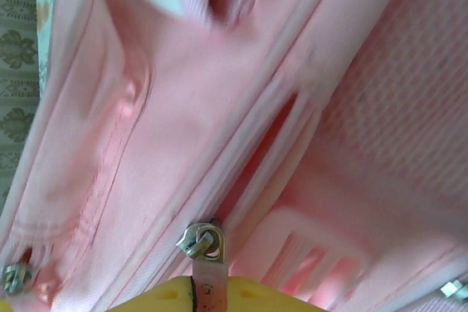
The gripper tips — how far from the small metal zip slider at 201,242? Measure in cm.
Distance is 1.6 centimeters.
